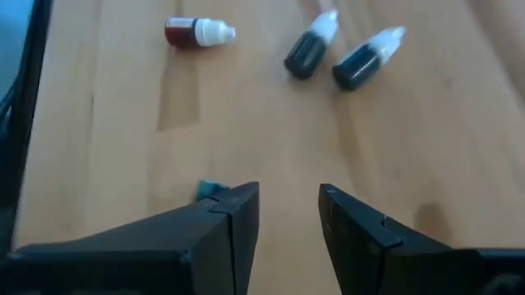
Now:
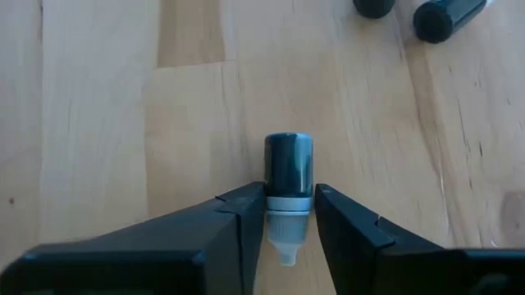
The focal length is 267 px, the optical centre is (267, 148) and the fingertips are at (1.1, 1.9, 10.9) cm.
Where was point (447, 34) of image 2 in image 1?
[353, 86]
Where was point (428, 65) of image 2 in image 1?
[349, 109]
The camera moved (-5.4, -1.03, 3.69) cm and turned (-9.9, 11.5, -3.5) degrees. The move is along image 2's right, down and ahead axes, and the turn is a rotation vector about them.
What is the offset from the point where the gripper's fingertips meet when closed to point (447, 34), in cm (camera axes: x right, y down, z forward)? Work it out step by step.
Same point in image 1: (353, 86)
Lens distortion: small
Corrected for the turn = (353, 86) rotated by (9.9, -11.5, 3.5) degrees = (305, 43)
Shift in x = 305 - 447 = -142 px
Pixels from centre = 305 - 267 = 38 px
Depth = (focal length × move right - pixels from centre × move ahead) / shift = (267 × (-5.4) - 38 × 3.69) / (-142) = (-1441.8 - 140.22) / (-142) = -1582.02 / (-142) = 11.1 cm
Right of the camera = (x - centre x) × depth / focal length = (447 - 267) × 11.1 / 267 = 7.5 cm
Down from the camera = (y - centre y) × depth / focal length = (34 - 148) × 11.1 / 267 = -4.7 cm
Offset = (right, down, depth) - fingertips = (7.5, -4.7, 11.1) - (1.1, 1.9, 10.9) = (6.4, -6.6, 0.2) cm
Between the fingers? no
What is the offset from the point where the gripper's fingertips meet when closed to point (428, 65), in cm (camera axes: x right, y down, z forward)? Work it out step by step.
Same point in image 1: (349, 109)
Lens distortion: small
Corrected for the turn = (349, 109) rotated by (9.9, -11.5, 3.5) degrees = (299, 66)
Shift in x = 299 - 428 = -129 px
Pixels from centre = 299 - 267 = 32 px
Depth = (focal length × move right - pixels from centre × move ahead) / shift = (267 × (-5.4) - 32 × 3.69) / (-129) = (-1441.8 - 118.08) / (-129) = -1559.88 / (-129) = 12.1 cm
Right of the camera = (x - centre x) × depth / focal length = (428 - 267) × 12.1 / 267 = 7.3 cm
Down from the camera = (y - centre y) × depth / focal length = (65 - 148) × 12.1 / 267 = -3.8 cm
Offset = (right, down, depth) - fingertips = (7.3, -3.8, 12.1) - (1.1, 1.9, 10.9) = (6.2, -5.7, 1.2) cm
Between the fingers? no
